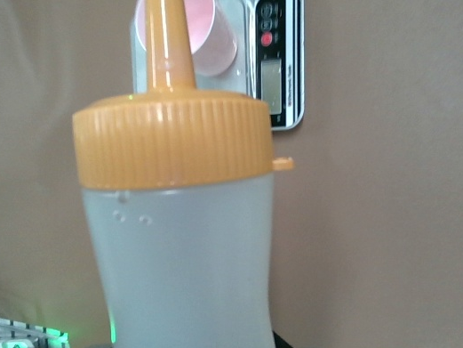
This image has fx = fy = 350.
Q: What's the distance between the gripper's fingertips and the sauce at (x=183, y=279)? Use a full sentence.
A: From the end effector fingertips to the sauce at (x=183, y=279) it is 8.3 cm.
